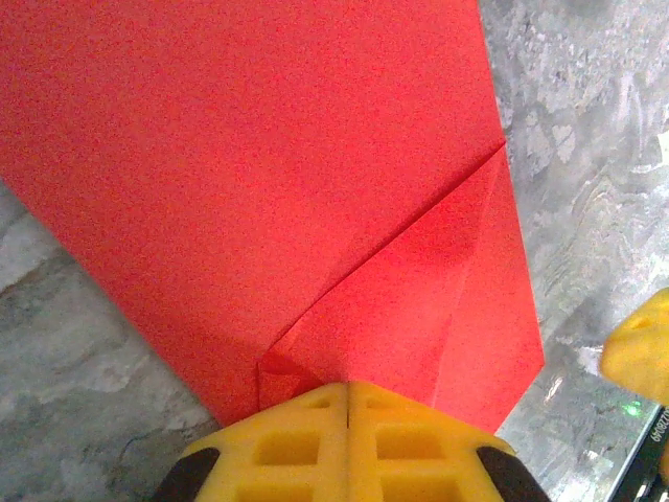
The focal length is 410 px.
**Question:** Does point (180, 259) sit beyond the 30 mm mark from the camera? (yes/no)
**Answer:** yes

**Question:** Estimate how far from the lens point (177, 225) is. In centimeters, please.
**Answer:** 6.4 cm

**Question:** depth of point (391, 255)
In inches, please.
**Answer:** 3.7 in

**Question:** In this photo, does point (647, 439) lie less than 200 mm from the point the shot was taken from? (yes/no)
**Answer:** no

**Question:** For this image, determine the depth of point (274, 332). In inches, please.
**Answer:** 3.1 in

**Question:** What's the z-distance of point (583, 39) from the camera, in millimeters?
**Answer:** 128 mm

